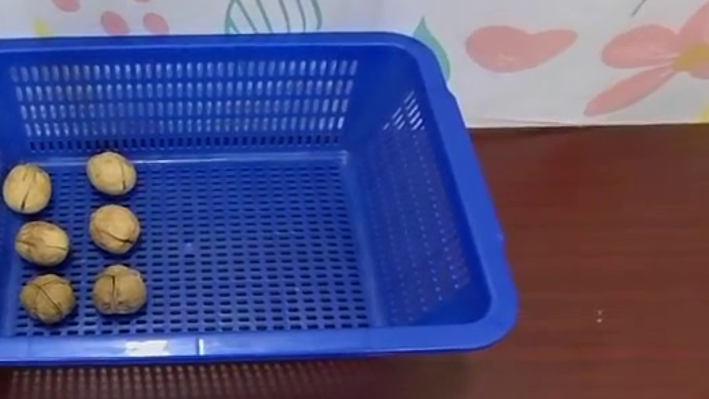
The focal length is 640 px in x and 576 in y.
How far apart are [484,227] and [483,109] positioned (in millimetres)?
193

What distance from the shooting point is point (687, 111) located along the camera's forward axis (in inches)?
25.01

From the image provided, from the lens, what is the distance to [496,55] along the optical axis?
1.706 feet

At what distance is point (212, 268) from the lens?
46.0 cm

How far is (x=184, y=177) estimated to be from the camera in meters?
0.508

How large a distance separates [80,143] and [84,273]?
13.4 cm

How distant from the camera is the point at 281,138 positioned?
0.544 metres

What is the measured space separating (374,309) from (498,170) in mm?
239

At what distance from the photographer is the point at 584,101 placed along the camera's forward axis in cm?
59.5

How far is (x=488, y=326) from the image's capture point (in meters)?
0.359

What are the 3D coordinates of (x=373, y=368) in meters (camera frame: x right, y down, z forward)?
(0.014, 0.127, 0.442)

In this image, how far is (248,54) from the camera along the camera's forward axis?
0.496 meters

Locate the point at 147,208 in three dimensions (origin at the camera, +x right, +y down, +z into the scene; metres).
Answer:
(-0.158, 0.005, 0.482)

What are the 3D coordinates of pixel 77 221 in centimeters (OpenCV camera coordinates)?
(-20.9, 1.5, 46.5)

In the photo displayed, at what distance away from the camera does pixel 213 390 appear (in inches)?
16.13
